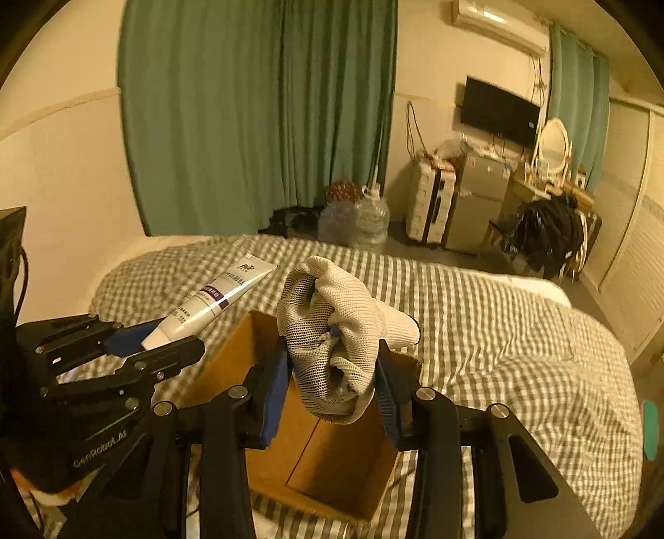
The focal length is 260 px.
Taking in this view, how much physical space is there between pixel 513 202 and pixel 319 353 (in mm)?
2202

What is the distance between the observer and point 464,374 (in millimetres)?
342

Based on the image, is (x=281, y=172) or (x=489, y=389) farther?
(x=281, y=172)

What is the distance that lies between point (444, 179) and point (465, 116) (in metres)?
0.69

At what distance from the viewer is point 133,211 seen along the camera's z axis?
26.24 inches

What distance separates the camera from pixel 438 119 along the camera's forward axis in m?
1.65

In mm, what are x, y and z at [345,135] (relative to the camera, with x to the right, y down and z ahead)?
(119, -1252, 1993)

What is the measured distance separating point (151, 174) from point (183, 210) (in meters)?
0.28

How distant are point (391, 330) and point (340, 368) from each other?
6.5 cm

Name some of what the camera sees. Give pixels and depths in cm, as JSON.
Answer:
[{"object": "box", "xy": [332, 464], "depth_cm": 26.3}, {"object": "suitcase", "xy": [430, 203], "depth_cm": 169.5}, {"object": "bundled white-grey sock", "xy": [332, 328], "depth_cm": 11.4}, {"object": "bed stand green curtains", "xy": [257, 116], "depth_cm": 150.3}]

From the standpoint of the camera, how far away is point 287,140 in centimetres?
195.7

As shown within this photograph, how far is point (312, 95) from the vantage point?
175.0cm

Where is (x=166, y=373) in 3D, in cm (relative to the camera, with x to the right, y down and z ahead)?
(-9.2, 5.3, 11.4)

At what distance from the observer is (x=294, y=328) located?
0.379 ft

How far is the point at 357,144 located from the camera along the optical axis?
6.680 feet

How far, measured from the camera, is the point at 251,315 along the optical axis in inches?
12.46

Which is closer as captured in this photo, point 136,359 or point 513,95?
point 136,359

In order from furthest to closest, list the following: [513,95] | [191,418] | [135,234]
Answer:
[513,95] → [135,234] → [191,418]
